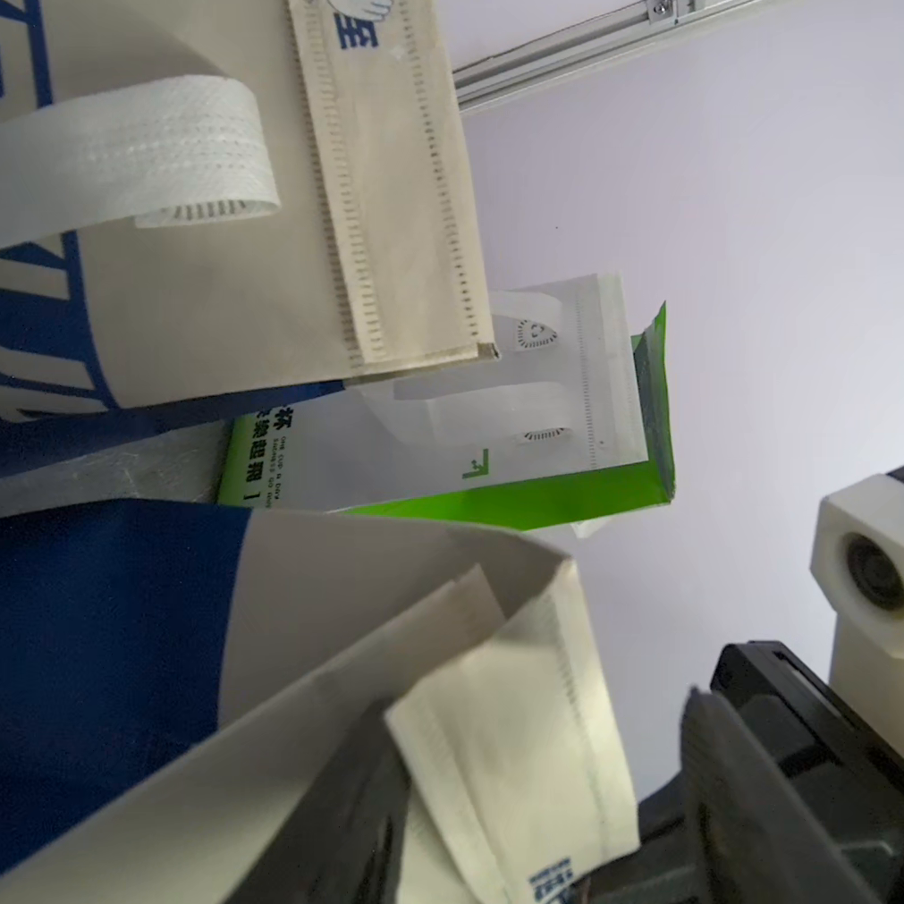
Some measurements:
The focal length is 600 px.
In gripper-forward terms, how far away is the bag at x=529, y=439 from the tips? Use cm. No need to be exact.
Roughly 22 centimetres ahead of the tips.

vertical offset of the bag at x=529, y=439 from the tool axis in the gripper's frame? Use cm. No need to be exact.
Shift 8 centimetres down.

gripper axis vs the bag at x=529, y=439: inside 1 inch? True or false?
false

